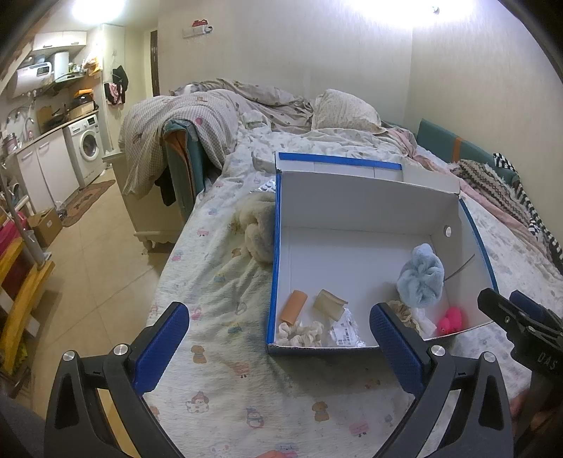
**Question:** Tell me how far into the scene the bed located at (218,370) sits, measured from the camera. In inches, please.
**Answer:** about 9.2 inches

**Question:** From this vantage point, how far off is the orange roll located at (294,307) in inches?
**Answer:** about 11.7 inches

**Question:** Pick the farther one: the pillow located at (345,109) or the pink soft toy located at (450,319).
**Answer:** the pillow

